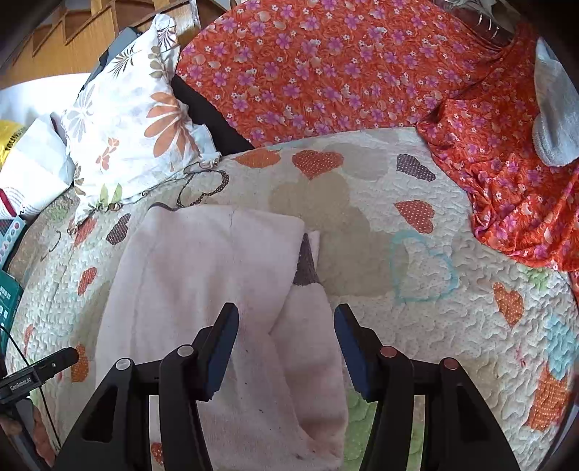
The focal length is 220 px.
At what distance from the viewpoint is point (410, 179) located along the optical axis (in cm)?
29.6

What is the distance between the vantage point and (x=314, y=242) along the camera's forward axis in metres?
0.25

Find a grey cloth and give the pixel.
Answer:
(554, 120)

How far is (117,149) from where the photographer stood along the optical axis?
33.6 centimetres

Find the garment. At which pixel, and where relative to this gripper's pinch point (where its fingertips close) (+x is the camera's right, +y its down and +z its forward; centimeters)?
(217, 290), offset (-6.0, -0.2, 5.2)

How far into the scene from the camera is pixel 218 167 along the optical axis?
0.40m

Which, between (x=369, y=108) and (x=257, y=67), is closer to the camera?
(x=257, y=67)

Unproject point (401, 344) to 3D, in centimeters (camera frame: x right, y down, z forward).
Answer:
(10.3, 8.5, 16.7)

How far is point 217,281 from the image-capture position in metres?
0.19

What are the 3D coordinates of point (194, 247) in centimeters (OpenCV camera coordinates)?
(-9.6, -0.1, 22.1)

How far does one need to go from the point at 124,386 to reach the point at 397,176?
0.38m

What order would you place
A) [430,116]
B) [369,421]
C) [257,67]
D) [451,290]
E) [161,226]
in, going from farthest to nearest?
1. [430,116]
2. [257,67]
3. [161,226]
4. [451,290]
5. [369,421]

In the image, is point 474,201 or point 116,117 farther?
point 116,117

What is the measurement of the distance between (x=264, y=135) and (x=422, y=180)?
0.35 m

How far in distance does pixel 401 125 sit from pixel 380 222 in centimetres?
34.3

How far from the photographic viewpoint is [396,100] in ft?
1.21

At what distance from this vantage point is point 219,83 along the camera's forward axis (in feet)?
1.16

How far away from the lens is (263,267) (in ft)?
0.66

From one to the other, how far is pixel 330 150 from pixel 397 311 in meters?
0.30
